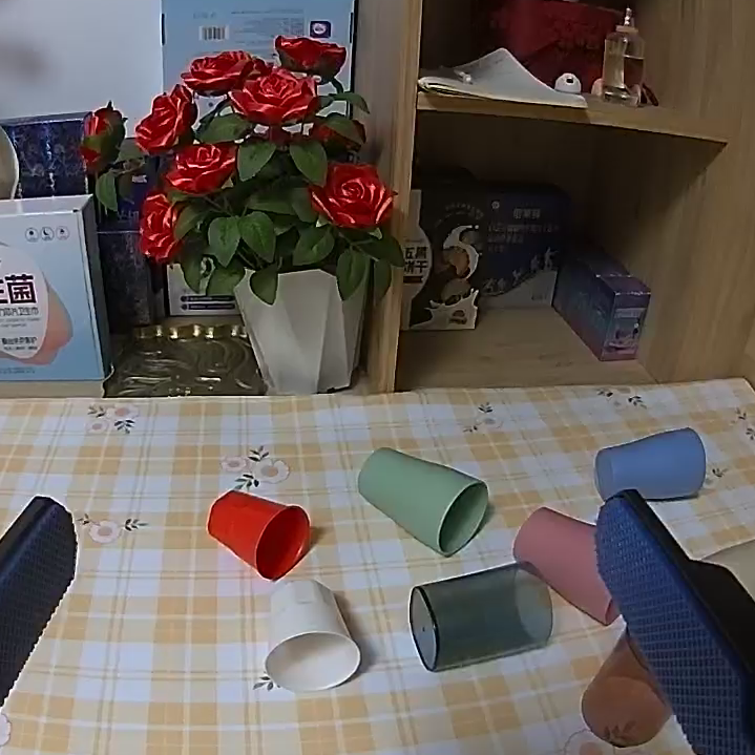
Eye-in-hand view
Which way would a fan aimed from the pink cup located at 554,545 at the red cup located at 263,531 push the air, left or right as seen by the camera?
left
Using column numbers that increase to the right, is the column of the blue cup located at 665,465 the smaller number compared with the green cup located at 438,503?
no
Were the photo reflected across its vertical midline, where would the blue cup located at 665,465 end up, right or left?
left
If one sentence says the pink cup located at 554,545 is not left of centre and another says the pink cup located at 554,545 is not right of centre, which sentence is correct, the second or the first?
the first
